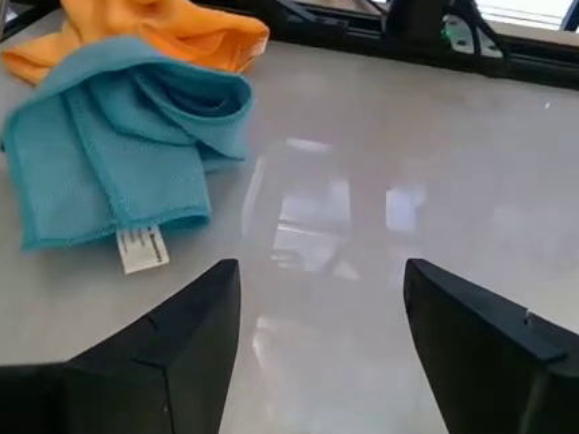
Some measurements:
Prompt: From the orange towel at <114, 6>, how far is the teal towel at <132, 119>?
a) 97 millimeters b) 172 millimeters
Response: b)

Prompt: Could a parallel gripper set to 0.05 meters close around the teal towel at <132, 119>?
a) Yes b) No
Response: b)

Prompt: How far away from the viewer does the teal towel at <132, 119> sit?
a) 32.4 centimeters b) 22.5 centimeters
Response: b)

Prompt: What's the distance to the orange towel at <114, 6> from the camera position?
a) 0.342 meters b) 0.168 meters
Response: a)

